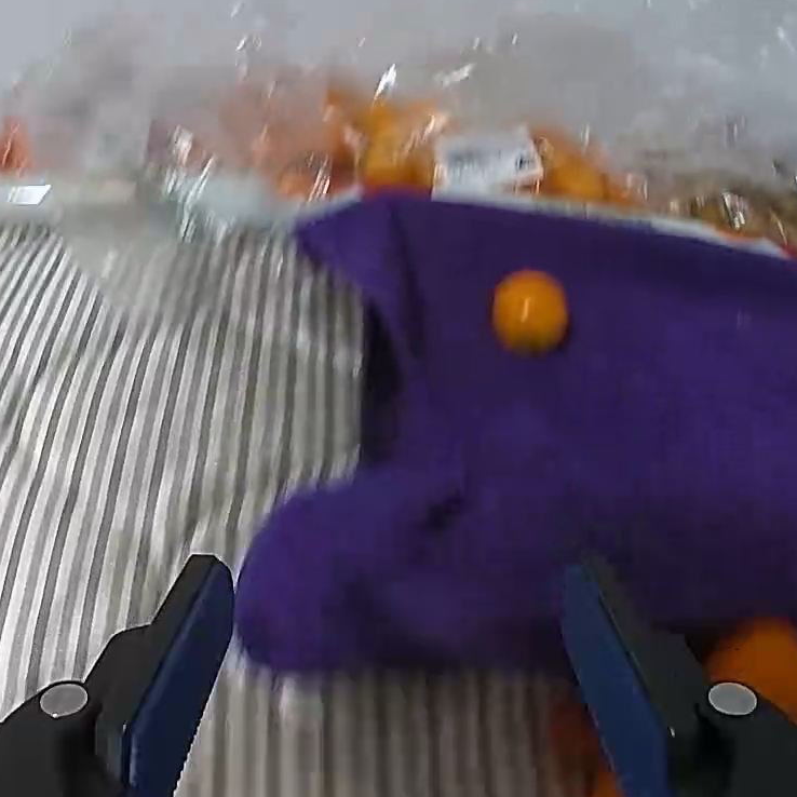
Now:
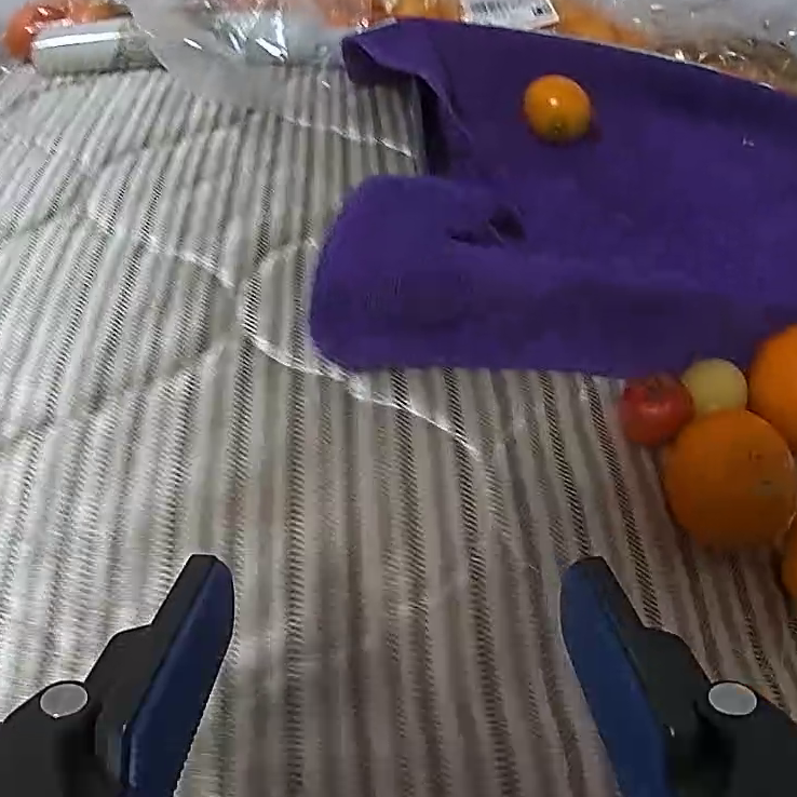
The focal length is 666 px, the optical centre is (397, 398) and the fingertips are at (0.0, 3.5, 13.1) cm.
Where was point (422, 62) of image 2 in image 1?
[377, 271]
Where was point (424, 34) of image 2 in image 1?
[386, 220]
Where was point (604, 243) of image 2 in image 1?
[573, 479]
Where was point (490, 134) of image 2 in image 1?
[454, 348]
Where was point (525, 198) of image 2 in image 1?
[486, 437]
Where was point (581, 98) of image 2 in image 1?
[557, 300]
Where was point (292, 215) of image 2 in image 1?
[227, 467]
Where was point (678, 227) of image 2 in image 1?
[656, 444]
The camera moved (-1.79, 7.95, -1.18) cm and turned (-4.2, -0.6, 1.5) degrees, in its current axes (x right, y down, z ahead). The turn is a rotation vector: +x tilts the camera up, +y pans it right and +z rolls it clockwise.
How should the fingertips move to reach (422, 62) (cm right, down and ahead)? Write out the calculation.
Match in image 1: (377, 271)
Lens distortion: too large to triangulate
Depth by eye ≈ 26.6 cm
Right of the camera ≈ 1.1 cm
Down from the camera ≈ -14.8 cm
From the fingertips = (right, down, depth) - fingertips = (1.1, -14.8, 26.6) - (0.0, 3.5, 13.1) = (1.1, -18.3, 13.5) cm
Between the fingers? no
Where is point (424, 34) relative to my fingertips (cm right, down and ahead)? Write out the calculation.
Match in image 1: (386, 220)
Lens distortion: too large to triangulate
Depth by eye ≈ 29.2 cm
Right of the camera ≈ 1.3 cm
Down from the camera ≈ -17.9 cm
From the fingertips = (right, down, depth) - fingertips = (1.3, -17.9, 29.2) - (0.0, 3.5, 13.1) = (1.3, -21.4, 16.1) cm
Between the fingers? no
